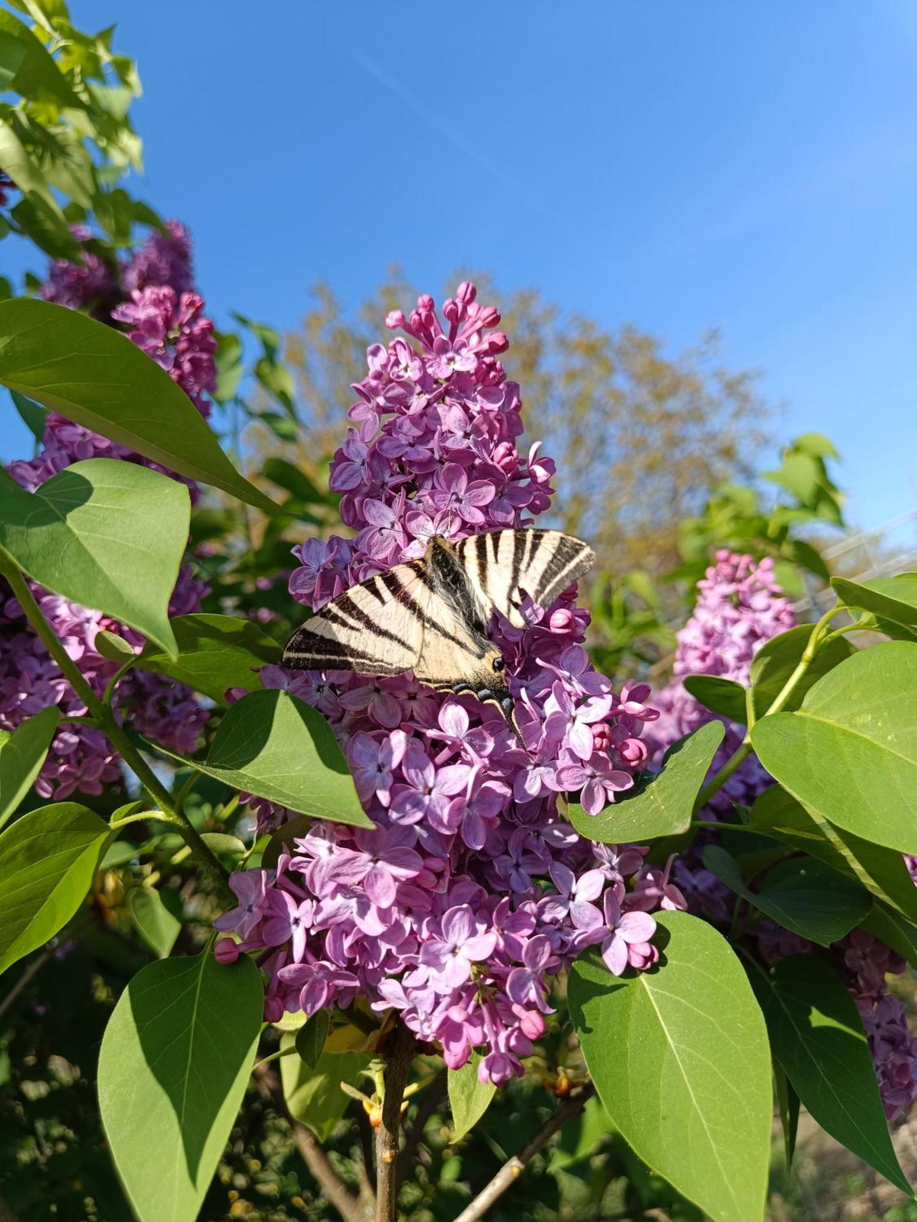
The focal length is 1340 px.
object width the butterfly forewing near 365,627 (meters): 0.019
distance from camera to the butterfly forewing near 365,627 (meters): 0.279
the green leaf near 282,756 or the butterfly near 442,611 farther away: butterfly
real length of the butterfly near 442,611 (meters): 0.070
